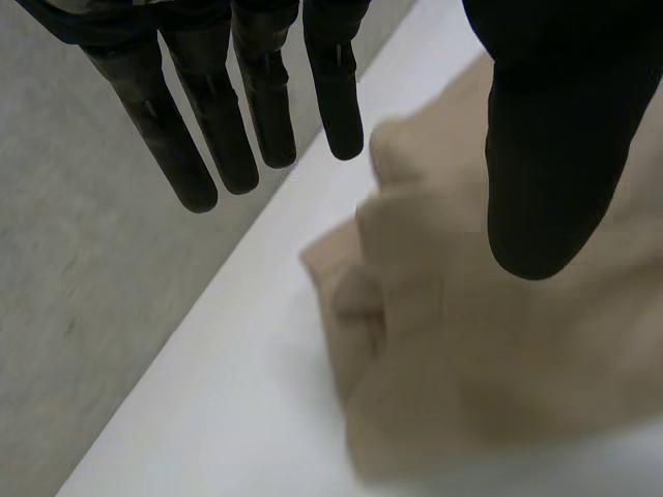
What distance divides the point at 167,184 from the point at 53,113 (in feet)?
0.460

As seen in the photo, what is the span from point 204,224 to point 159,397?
0.225m

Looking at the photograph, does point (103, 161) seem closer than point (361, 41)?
Yes

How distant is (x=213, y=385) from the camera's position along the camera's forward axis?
37.9 cm

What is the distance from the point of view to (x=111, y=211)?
483 mm

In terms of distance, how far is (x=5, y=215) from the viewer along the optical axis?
42.7cm

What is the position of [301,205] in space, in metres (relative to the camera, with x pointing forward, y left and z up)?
(0.501, 0.037, 0.057)

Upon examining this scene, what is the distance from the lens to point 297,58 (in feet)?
2.052

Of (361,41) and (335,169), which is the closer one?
(335,169)

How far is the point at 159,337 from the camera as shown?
0.512 metres

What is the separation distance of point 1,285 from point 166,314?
171 millimetres

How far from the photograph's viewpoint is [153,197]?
51.0 centimetres

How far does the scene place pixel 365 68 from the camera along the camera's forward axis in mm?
695

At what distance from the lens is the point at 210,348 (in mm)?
424

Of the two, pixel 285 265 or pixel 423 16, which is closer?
pixel 285 265

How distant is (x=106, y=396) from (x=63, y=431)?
53 millimetres

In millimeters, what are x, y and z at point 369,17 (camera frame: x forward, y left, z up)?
(705, -64, 410)

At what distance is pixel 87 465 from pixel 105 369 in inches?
4.01

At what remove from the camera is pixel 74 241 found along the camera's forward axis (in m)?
0.462

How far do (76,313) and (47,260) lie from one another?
2.63 inches

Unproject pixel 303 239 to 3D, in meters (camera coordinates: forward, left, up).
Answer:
(0.444, 0.032, 0.013)
